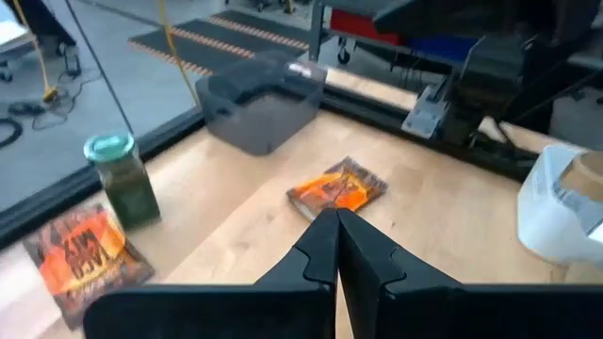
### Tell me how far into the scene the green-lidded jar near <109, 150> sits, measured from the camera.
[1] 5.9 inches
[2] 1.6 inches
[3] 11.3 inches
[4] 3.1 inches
3

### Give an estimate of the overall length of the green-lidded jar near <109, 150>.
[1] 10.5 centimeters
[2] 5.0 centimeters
1

